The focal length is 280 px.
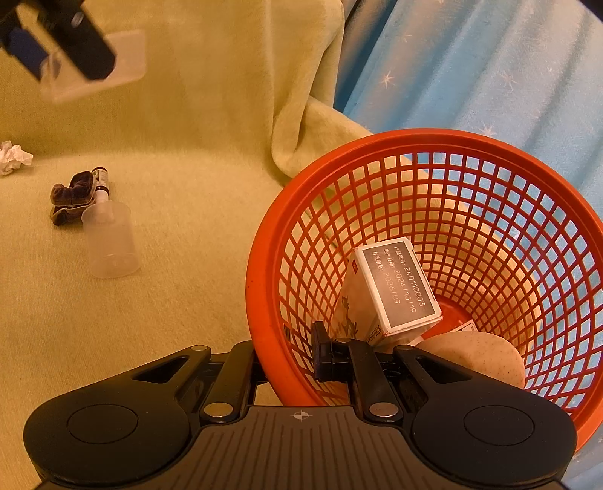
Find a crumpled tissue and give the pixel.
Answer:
(13, 156)

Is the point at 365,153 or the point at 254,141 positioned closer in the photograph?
the point at 365,153

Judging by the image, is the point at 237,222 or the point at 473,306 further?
the point at 237,222

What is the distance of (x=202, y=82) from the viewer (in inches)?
12.86

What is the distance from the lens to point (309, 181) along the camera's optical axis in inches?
4.63

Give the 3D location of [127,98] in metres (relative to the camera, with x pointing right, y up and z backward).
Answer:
(-0.231, 0.210, -0.270)

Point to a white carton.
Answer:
[400,287]

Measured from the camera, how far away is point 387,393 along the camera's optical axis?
0.061 m

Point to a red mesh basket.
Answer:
[264, 264]

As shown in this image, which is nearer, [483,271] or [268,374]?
[268,374]

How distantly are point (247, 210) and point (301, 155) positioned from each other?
111 millimetres

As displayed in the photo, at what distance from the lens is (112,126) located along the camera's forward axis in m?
0.280

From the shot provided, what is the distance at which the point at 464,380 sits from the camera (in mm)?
64

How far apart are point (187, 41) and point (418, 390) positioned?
41.6cm

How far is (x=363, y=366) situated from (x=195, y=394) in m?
0.047

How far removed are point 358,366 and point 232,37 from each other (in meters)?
0.419

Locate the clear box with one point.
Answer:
(121, 60)

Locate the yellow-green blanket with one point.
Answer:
(189, 211)

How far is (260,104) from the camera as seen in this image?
38.2cm

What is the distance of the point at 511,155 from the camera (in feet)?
0.359

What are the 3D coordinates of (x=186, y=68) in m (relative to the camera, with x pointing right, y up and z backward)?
(-0.160, 0.259, -0.295)

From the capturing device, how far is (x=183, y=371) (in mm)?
69

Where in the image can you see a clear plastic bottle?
[111, 241]
